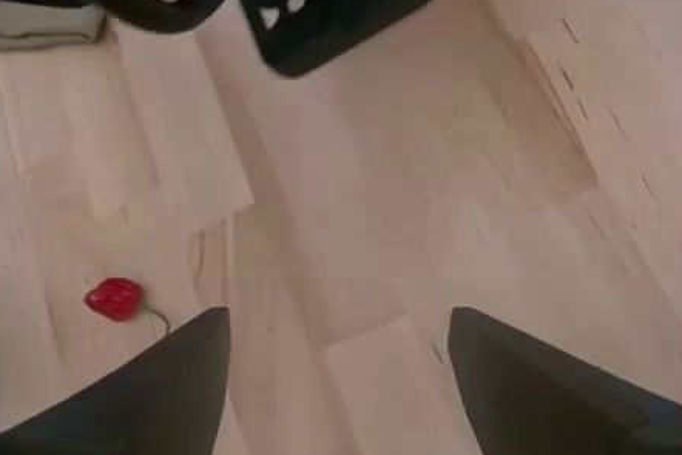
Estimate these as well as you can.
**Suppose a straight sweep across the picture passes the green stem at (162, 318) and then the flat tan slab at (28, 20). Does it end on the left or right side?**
left

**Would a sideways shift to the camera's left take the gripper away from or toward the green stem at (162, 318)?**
toward

